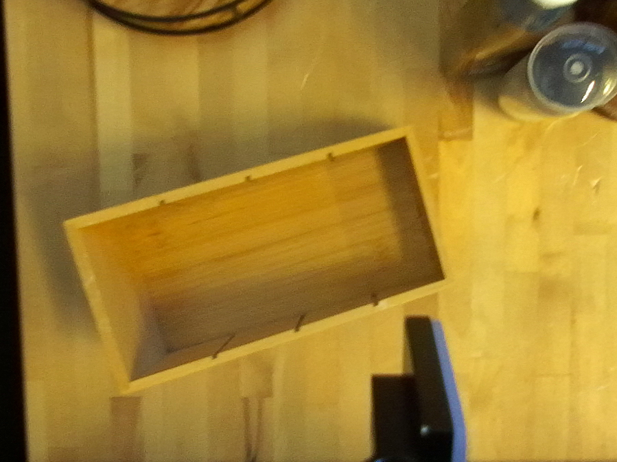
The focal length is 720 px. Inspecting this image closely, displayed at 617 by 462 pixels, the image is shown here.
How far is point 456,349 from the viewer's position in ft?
1.98

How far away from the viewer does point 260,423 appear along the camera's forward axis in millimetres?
615

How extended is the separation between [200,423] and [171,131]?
24.9 centimetres

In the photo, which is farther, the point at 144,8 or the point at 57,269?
the point at 57,269

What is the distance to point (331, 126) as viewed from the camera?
1.982ft

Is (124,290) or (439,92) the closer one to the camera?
(124,290)

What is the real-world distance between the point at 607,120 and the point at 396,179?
0.18 metres

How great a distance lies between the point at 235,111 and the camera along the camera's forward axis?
1.996ft

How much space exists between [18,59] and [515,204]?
426mm

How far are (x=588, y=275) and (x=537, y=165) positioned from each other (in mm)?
102

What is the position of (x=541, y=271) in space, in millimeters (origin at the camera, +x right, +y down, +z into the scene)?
(196, 34, 595)

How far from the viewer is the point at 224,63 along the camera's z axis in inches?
23.94

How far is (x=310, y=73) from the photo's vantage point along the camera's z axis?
1.980 ft

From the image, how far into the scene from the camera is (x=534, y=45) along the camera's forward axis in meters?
0.49

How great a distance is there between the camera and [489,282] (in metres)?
0.60

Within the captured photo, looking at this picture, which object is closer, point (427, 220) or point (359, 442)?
point (427, 220)

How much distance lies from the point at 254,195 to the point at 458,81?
0.623ft

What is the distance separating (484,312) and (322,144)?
196 mm

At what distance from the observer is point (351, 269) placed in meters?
0.60

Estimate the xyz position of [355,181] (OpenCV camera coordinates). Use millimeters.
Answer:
(39, -40, 594)

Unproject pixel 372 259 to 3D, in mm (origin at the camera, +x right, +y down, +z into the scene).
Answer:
(53, 24, 597)
